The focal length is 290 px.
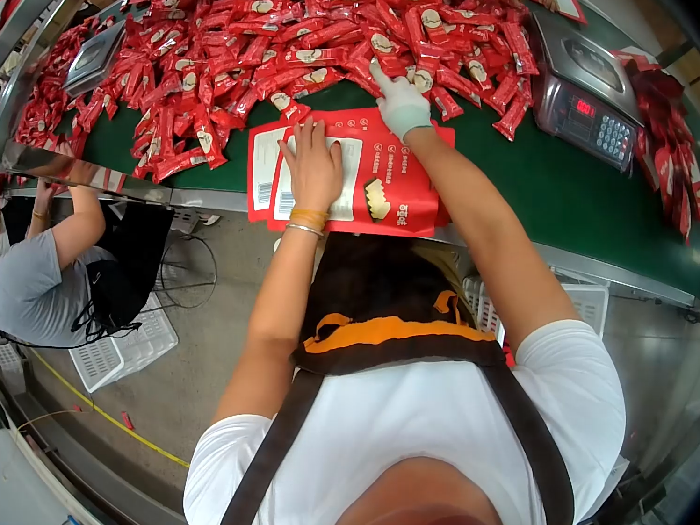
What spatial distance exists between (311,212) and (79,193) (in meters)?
0.615

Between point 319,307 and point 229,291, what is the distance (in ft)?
2.591

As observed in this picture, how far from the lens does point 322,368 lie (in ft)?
0.893

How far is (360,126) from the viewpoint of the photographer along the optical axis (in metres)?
0.500

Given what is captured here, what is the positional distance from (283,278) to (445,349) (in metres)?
0.244

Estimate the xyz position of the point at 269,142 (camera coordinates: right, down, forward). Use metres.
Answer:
(-0.152, -0.236, 0.509)

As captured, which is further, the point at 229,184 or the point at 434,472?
the point at 229,184

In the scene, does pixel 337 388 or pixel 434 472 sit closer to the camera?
pixel 434 472

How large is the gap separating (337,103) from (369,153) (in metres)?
0.156

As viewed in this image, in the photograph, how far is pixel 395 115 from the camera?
429 mm

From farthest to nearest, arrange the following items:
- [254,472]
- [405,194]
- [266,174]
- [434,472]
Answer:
1. [266,174]
2. [405,194]
3. [254,472]
4. [434,472]

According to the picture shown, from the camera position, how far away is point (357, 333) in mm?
313

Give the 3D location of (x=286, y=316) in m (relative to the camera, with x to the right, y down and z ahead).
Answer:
(-0.090, 0.077, 0.395)

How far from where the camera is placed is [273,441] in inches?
8.16

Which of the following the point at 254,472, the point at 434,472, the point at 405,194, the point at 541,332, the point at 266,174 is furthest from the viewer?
the point at 266,174

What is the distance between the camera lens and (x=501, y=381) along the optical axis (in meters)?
0.210

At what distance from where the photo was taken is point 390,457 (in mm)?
179

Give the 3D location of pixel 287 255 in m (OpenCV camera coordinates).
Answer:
(-0.089, -0.011, 0.406)

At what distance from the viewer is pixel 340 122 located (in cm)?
50.5

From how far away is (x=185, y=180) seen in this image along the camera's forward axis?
0.531 m

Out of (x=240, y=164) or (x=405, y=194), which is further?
(x=240, y=164)

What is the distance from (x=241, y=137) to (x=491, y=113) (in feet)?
1.719

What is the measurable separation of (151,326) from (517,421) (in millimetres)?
1495
